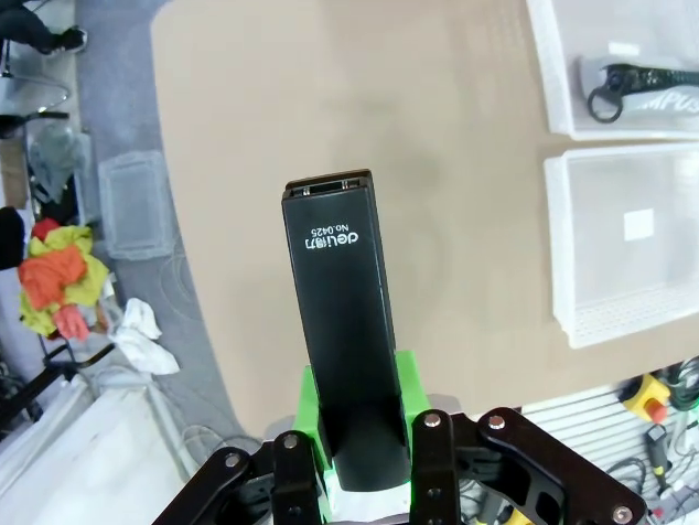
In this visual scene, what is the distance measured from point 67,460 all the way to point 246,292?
121.6cm

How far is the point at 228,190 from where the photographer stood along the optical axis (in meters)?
0.444

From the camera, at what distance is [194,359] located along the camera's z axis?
1.508m

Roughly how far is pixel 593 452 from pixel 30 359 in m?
2.441

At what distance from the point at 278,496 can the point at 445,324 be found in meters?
0.410

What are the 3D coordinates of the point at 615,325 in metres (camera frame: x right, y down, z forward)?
(0.316, 0.074, 0.399)

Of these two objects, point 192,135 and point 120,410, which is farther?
point 120,410

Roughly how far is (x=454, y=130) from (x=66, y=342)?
1.731 meters

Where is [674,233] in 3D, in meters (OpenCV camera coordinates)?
(0.441, -0.042, 0.417)

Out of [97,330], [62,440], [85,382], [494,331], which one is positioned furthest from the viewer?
[85,382]

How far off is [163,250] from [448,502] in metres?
1.479

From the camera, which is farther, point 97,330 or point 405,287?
point 97,330

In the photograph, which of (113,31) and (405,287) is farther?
(113,31)

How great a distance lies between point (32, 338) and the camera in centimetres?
158.6

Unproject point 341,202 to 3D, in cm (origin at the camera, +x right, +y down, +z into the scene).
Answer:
(-0.2, -1.8, 11.6)

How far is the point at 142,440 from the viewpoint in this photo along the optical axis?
1407mm

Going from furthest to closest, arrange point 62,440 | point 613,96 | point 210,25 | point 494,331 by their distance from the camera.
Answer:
1. point 62,440
2. point 494,331
3. point 210,25
4. point 613,96

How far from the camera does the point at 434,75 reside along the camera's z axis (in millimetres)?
397

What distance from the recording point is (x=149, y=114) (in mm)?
1253

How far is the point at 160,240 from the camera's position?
136.5cm

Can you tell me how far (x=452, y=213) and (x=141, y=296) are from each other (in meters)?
1.396

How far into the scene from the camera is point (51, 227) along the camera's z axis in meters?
1.219

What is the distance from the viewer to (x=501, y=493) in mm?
97
